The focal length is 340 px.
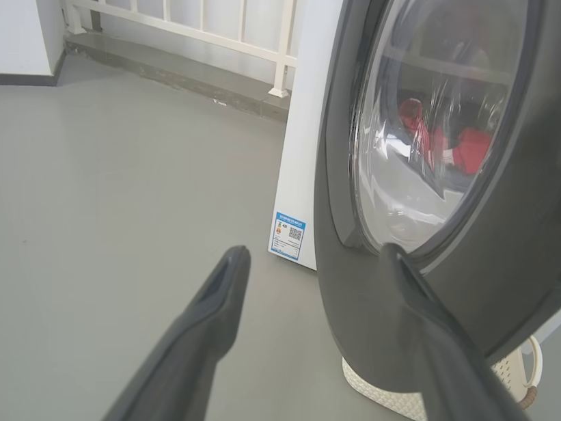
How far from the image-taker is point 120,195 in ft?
2.968

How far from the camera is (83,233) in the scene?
2.547ft

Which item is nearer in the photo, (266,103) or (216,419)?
(216,419)

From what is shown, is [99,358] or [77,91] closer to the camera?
[99,358]

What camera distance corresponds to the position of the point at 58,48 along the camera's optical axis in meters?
1.538

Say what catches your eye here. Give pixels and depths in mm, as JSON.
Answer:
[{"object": "white railing", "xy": [203, 3], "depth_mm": 1406}, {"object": "blue label sticker", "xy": [288, 234], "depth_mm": 714}]

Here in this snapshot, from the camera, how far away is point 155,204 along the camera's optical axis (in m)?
0.889

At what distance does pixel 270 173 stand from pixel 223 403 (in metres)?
0.722

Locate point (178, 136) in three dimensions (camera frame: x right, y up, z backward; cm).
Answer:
(-35.4, 25.7, -120.7)

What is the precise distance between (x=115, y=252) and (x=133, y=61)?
1139mm

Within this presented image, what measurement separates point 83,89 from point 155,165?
70.7cm

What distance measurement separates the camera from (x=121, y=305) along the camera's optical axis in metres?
0.632

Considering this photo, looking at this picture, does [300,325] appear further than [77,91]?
No

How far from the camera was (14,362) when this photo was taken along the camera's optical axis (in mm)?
524

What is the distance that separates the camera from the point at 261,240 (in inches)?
32.39

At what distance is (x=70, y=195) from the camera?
0.883 meters

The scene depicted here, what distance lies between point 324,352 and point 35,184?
83.9 centimetres

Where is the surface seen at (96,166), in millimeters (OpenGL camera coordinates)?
(-524, 125, -1000)
